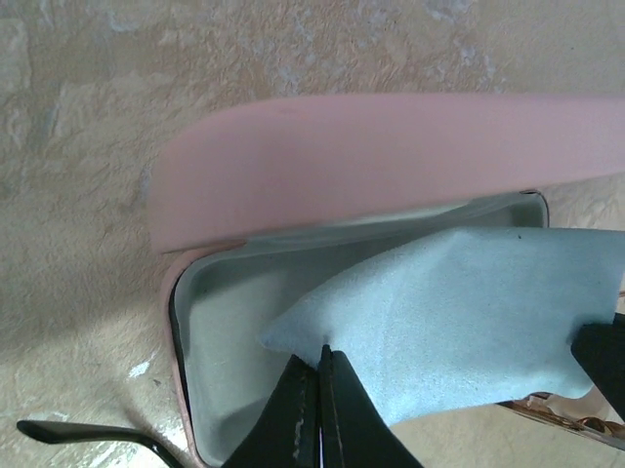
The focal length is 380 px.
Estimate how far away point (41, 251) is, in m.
0.096
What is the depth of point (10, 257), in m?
0.094
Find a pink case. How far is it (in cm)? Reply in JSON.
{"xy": [361, 171], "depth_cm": 4.0}
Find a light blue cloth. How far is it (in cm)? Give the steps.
Position in the image: (463, 317)
Edge pixels: (435, 234), (459, 406)
Size in pixels = √((459 − 435)² + (406 − 234)²) = 174 px
Real size ≈ 6.2 cm
Depth = focal length × real size / size in pixels = 380 × 6.2 / 174 = 13.5 cm
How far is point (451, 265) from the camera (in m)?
0.130
